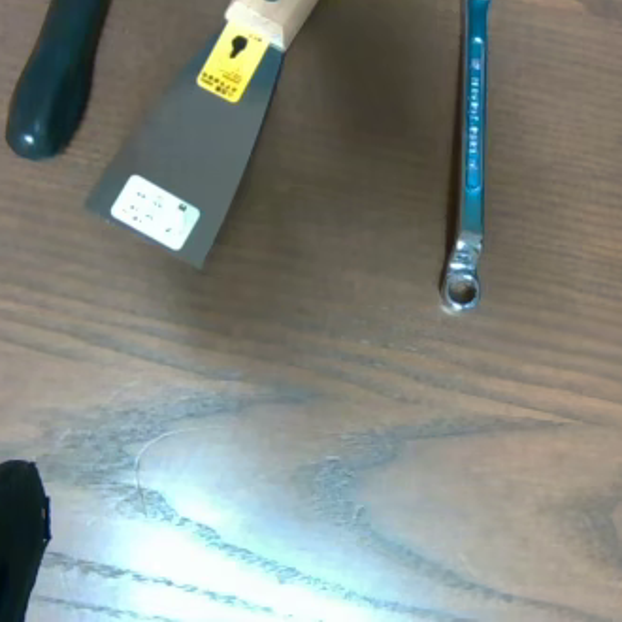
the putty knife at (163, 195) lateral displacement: left by 3 inches
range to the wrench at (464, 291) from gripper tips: 7 inches
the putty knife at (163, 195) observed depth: 9 inches
